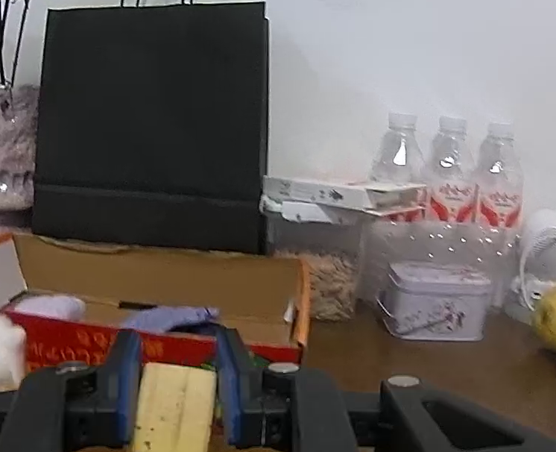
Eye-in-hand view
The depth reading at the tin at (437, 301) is 543 millimetres.
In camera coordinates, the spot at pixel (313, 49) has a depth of 641 millimetres.
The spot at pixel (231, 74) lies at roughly 533 millimetres from the camera.
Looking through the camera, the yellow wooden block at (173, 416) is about 100 millimetres away.
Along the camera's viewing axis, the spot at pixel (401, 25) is 629 millimetres out.
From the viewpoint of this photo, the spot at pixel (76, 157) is 566 millimetres away.
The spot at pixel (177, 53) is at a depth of 540 millimetres.
